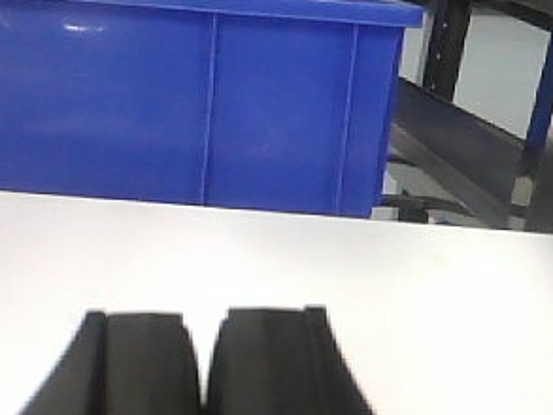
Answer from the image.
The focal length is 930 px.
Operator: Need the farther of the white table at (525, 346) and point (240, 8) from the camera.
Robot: That's point (240, 8).
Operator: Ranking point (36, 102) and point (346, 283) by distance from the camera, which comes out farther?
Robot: Point (36, 102) is the more distant one.
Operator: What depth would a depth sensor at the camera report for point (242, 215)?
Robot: Approximately 609 millimetres.
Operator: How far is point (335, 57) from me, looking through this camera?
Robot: About 661 millimetres.
